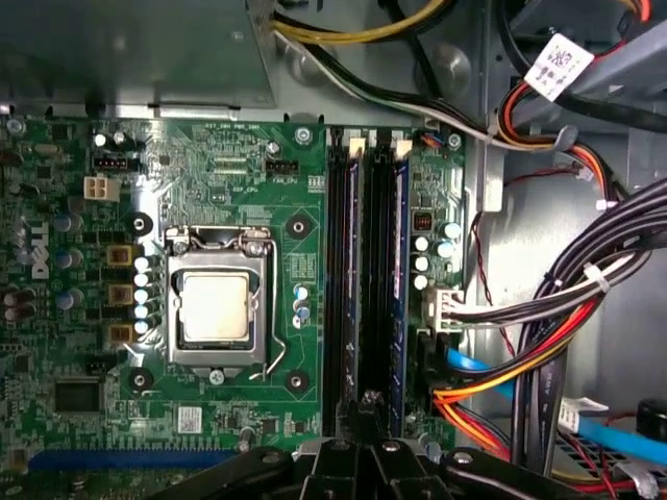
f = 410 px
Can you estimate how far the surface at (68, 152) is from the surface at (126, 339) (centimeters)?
That's roughly 9.2 cm.
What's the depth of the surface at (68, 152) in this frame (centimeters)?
The surface at (68, 152) sits about 19.2 cm away.
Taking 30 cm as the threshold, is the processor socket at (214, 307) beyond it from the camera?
No
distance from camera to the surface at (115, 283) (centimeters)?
Estimated at 19.4 cm.
